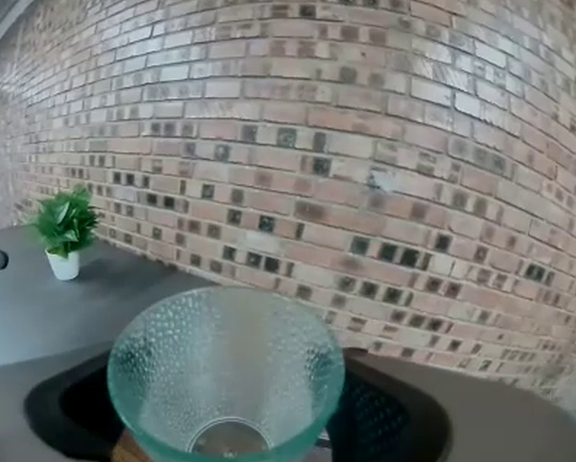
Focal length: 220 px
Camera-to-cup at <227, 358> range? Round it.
about 0.08 metres

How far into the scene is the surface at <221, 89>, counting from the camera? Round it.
about 0.54 metres

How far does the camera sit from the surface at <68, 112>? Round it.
about 0.60 metres

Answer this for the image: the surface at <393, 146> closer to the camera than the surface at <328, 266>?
yes

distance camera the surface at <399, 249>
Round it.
about 0.59 metres

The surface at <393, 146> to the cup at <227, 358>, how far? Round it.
about 0.60 metres

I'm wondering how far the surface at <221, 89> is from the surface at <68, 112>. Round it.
about 0.80 metres

